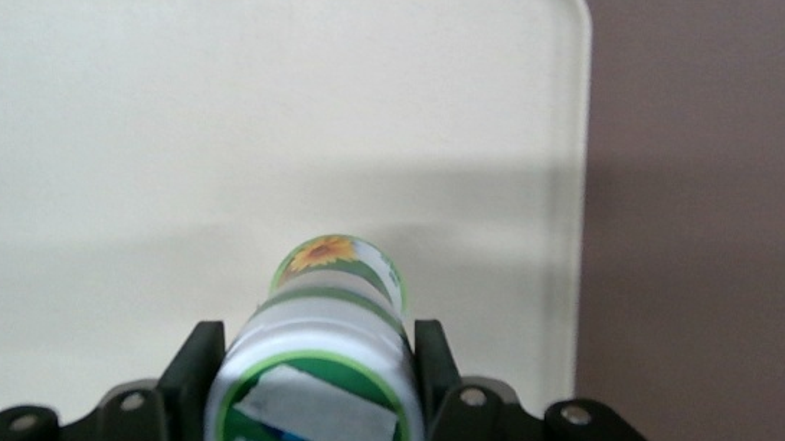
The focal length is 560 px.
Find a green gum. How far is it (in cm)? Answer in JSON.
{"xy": [320, 378], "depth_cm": 11.9}
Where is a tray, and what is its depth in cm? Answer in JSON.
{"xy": [104, 120], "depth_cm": 28.9}
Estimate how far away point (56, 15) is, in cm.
28.2
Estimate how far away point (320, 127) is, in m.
0.288
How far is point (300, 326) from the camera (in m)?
0.125
